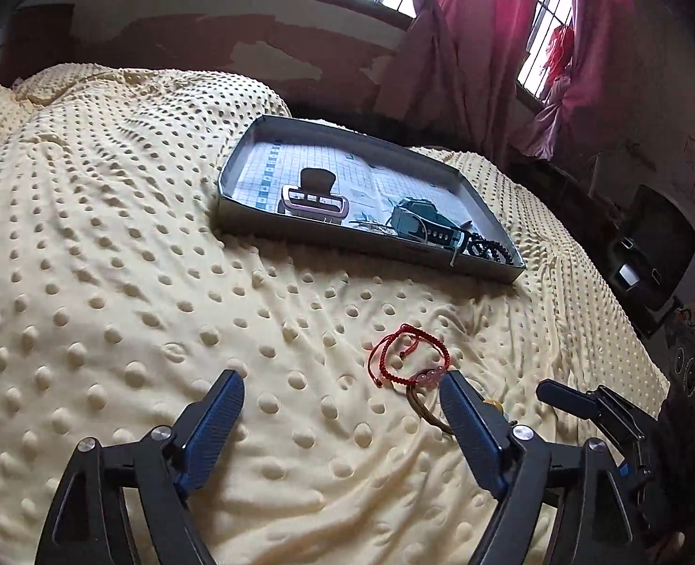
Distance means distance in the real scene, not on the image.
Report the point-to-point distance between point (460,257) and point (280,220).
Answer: Looks like 17.5 cm.
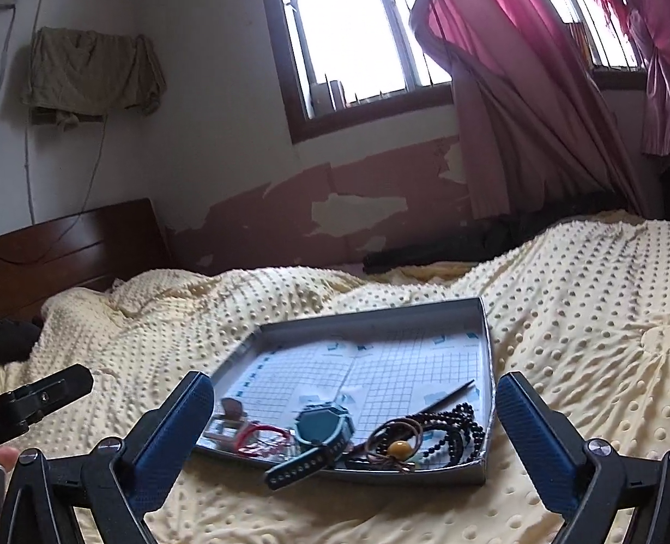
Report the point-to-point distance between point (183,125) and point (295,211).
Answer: Looks like 76.1 cm.
